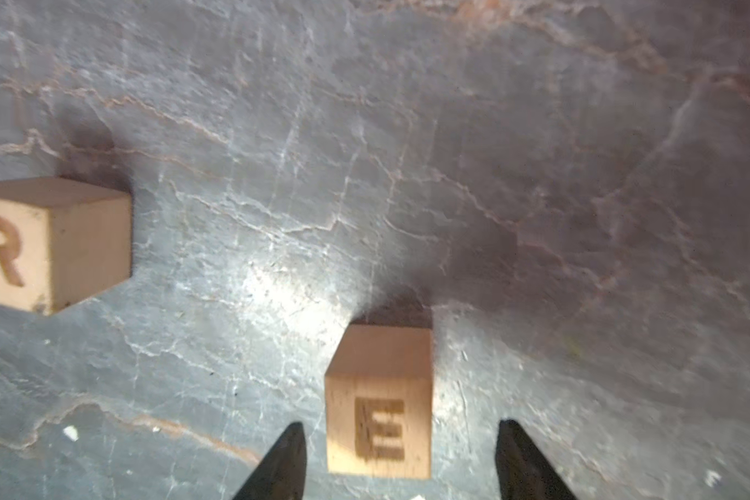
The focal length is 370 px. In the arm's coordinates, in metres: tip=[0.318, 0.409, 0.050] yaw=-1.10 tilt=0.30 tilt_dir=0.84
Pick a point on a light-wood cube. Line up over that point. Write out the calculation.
Light-wood cube: at (37, 234)
Where the gripper would land: (402, 437)
Gap right in the picture ~ -0.104 m
Gap up in the picture ~ 0.049 m
Picture right, in the arm's axes = (cos(yaw), sin(yaw)) = (cos(-1.10), sin(-1.10)) = (0.454, -0.891)
Picture up, in the arm's axes = (-sin(yaw), cos(yaw)) = (0.891, 0.454)
Move = gap right * picture right + gap up * picture up = -0.104 * (0.454, -0.891) + 0.049 * (0.891, 0.454) = (-0.004, 0.115) m
Goal = tip + move = (0.318, 0.409) + (-0.004, 0.115) = (0.314, 0.524) m
Length of the move = sqrt((-0.004)**2 + 0.115**2) = 0.115 m
Lined up before the move (within 0.02 m)? 0.115 >= 0.02, so no
